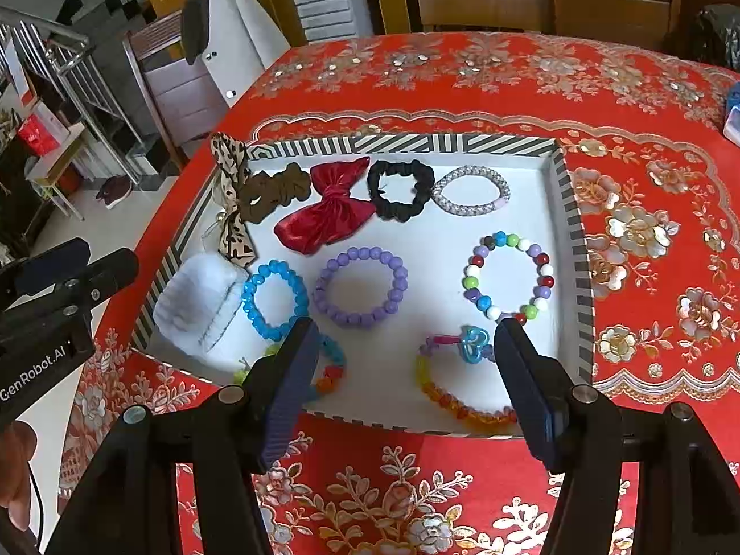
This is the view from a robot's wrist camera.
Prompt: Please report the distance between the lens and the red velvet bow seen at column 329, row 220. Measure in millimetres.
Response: 271 mm

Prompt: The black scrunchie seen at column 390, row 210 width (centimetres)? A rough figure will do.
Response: 5 cm

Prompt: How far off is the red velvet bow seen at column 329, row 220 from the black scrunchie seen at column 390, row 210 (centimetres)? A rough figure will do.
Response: 5 cm

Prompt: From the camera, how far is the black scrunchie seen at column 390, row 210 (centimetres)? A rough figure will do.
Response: 28 cm

